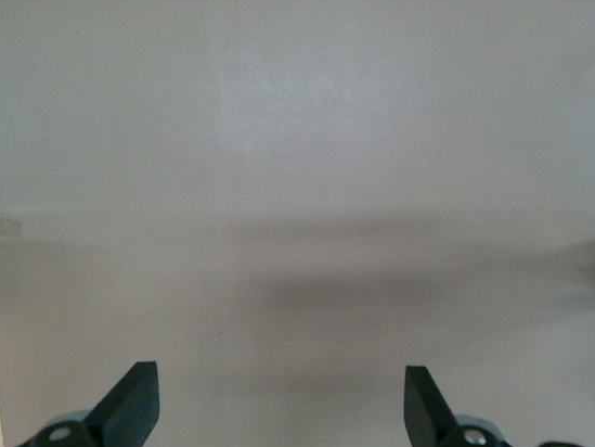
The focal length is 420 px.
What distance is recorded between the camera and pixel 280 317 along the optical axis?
22.06 inches

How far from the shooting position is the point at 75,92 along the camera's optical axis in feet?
1.713

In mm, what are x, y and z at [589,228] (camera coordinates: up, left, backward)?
(-6, -376, -523)

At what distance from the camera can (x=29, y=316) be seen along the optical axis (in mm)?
574

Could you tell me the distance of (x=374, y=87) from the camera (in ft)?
1.657

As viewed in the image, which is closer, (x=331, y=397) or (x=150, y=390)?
(x=150, y=390)

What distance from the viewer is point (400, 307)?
551 millimetres

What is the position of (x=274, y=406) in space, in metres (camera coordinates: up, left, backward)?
(-0.253, 0.031, -0.583)

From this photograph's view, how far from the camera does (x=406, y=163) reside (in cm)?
51.9

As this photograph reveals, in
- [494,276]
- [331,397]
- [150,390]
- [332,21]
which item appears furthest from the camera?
[331,397]

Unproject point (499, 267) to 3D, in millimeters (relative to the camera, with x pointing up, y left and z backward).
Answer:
(-57, -263, -537)

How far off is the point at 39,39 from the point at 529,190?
2.074ft

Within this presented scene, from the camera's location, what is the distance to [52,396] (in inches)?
23.37

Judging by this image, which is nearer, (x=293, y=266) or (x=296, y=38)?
(x=296, y=38)

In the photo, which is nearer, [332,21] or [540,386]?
[332,21]

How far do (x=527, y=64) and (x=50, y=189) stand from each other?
2.015ft

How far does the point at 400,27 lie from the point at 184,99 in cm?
27.4

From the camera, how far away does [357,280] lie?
547mm

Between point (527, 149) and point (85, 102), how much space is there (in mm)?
552

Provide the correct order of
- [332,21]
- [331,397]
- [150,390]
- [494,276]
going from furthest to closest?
[331,397]
[494,276]
[332,21]
[150,390]

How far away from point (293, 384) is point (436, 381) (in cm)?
19.6

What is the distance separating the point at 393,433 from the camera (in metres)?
0.583

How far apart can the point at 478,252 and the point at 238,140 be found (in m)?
0.338
